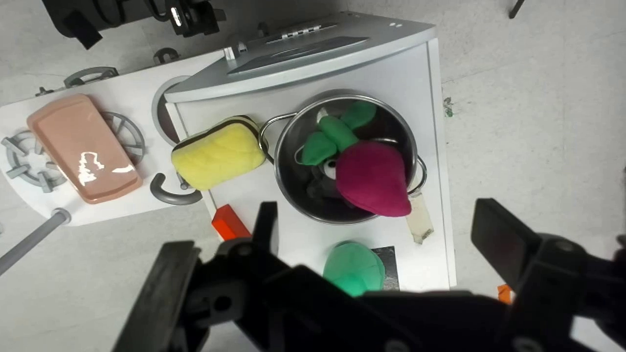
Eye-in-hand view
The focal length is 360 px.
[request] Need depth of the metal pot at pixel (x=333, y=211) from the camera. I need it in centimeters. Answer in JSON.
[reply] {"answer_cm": 34.0}
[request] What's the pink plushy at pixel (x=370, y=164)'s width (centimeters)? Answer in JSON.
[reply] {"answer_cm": 5.8}
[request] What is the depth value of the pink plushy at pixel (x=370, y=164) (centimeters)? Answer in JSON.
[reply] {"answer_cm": 29.6}
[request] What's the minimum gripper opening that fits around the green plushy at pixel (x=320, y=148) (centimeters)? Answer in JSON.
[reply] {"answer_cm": 3.2}
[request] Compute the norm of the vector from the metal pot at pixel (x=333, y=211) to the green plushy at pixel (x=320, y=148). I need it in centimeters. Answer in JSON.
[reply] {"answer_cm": 6.3}
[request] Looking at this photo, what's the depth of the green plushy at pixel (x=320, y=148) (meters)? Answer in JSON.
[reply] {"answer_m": 0.320}
